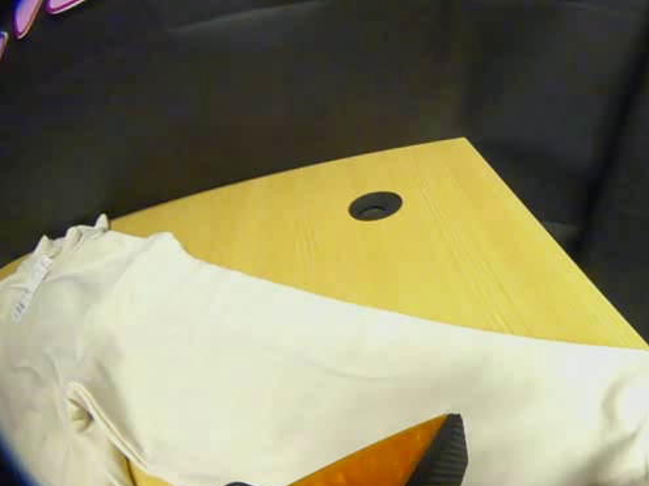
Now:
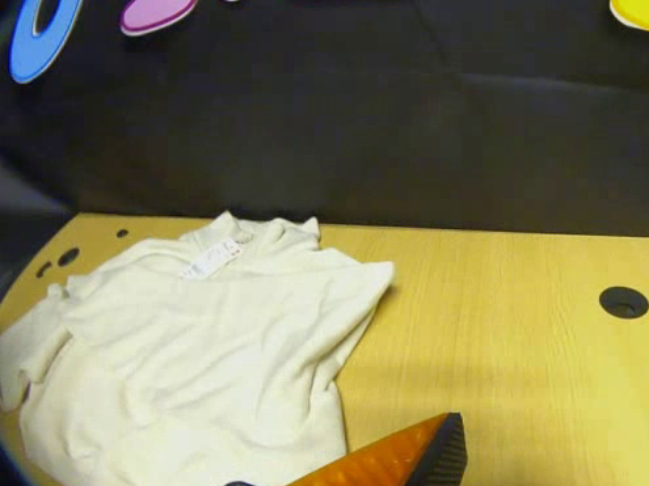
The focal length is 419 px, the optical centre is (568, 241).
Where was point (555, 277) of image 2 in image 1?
[308, 200]
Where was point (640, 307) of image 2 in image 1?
[392, 206]
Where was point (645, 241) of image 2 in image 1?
[412, 148]
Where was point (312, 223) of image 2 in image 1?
[102, 220]
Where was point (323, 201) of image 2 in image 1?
[107, 196]
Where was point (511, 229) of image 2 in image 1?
[272, 173]
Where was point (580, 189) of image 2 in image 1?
[317, 111]
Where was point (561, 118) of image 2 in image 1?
[275, 44]
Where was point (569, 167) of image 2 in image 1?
[298, 90]
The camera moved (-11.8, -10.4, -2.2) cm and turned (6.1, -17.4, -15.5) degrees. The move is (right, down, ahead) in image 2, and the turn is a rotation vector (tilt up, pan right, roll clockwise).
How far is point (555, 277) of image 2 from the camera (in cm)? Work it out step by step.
In image 1: (308, 200)
Lens distortion: too large to triangulate
Depth ≈ 47.3 cm
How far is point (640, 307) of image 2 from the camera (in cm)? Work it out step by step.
In image 1: (392, 206)
Lens distortion: too large to triangulate
Depth ≈ 44.6 cm
